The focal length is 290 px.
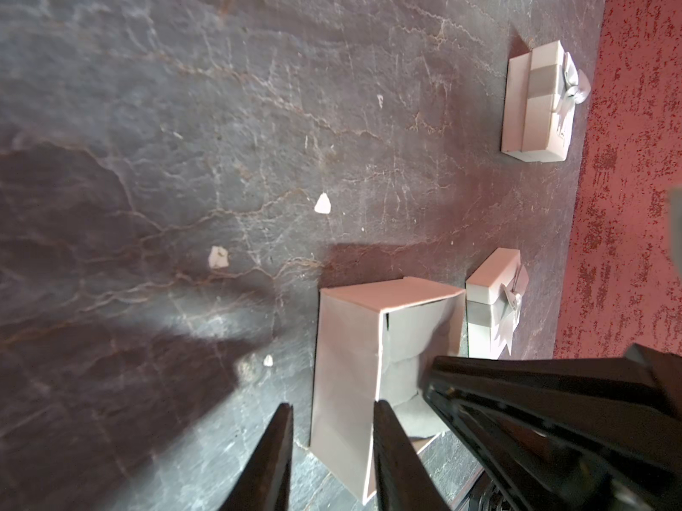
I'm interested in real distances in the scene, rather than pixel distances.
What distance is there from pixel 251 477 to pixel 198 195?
7.2 cm

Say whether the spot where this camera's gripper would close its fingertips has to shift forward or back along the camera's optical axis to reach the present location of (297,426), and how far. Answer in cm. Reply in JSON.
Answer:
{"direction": "forward", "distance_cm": 3.2}

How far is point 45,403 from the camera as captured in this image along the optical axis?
0.068 m

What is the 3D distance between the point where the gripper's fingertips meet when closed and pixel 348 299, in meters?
0.039

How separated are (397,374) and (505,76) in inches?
9.90

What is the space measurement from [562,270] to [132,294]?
0.629 meters

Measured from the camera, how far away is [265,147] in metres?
0.101

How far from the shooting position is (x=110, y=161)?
72mm

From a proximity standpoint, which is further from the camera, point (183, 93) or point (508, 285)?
point (508, 285)

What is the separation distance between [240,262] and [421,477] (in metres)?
0.077

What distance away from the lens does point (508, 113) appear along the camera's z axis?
248 mm

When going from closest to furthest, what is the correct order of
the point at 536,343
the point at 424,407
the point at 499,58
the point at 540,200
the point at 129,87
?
the point at 129,87
the point at 424,407
the point at 499,58
the point at 540,200
the point at 536,343

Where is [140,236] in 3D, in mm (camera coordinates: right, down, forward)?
(-56, -5, 78)

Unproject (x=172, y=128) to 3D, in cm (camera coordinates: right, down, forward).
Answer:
(-4.8, -3.4, 8.0)

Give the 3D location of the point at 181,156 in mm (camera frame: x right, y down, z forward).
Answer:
(-47, -27, 83)

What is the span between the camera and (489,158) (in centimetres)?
24.3

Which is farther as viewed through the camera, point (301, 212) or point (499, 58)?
point (499, 58)

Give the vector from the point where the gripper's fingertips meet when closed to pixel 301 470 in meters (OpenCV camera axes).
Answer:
(-0.016, 0.043, 0.037)

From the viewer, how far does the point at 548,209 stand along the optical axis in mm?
403

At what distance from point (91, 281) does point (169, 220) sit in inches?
0.93

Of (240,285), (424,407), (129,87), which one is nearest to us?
(129,87)

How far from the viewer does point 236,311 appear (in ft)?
0.330

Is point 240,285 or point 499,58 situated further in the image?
point 499,58

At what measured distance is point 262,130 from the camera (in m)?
0.099

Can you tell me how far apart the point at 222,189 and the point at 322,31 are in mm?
73

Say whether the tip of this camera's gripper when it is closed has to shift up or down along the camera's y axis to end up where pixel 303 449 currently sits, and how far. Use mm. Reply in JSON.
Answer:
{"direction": "down", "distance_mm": 33}

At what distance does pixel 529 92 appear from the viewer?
0.236 m
